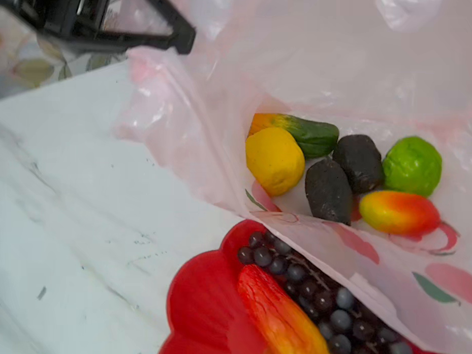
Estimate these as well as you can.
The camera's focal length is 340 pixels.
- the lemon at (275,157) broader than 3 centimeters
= Yes.
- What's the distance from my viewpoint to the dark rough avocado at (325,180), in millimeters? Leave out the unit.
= 392
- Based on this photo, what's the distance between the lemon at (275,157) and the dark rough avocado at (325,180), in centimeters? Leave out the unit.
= 6
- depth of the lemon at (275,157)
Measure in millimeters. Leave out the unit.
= 397
